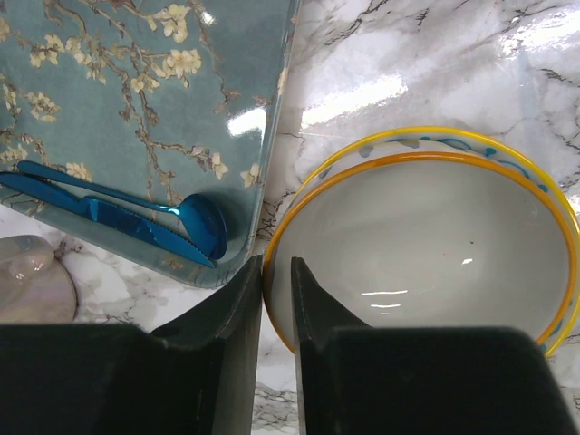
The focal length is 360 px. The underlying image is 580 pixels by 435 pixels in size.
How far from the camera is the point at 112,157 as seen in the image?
0.828ft

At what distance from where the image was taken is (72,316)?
12.56 inches

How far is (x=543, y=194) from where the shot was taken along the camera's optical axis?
118 millimetres

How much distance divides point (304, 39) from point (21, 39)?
0.21m

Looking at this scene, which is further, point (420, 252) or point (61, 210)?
point (61, 210)

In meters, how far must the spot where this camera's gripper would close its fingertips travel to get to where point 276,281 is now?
0.01

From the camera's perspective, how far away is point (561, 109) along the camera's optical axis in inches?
6.26

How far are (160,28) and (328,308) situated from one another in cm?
20.4

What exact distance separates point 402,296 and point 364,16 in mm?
143

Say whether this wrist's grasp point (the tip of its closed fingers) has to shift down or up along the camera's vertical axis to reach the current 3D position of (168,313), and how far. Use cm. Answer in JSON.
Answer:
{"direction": "down", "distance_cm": 5.5}

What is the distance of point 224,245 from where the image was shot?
210 mm

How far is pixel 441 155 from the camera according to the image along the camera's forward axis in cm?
10.8

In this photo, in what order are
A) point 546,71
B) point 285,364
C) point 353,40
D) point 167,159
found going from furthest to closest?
point 285,364 > point 167,159 > point 353,40 > point 546,71

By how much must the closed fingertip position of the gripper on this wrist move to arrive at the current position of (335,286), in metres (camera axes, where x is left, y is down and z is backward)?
(-0.028, 0.014, -0.030)

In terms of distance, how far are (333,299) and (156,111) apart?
189 millimetres

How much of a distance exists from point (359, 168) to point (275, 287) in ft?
0.18

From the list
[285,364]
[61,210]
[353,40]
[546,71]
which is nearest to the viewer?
[546,71]

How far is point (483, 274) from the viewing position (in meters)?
0.16

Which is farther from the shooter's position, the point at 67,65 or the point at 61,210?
the point at 61,210

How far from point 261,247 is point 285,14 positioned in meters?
0.14

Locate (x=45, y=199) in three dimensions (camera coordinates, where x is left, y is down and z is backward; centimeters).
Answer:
(20.0, -1.8, -28.5)

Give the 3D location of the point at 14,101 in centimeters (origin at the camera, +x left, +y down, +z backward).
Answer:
(21.5, -9.3, -27.1)

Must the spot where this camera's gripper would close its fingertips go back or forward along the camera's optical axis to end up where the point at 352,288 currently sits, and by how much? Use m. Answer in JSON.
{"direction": "forward", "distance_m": 0.033}

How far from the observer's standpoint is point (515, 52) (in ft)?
0.52

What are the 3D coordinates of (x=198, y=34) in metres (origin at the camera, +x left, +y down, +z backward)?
(0.054, -0.109, -0.205)

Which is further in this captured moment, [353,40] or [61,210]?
[61,210]

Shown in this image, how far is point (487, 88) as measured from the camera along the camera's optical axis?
16.7 centimetres
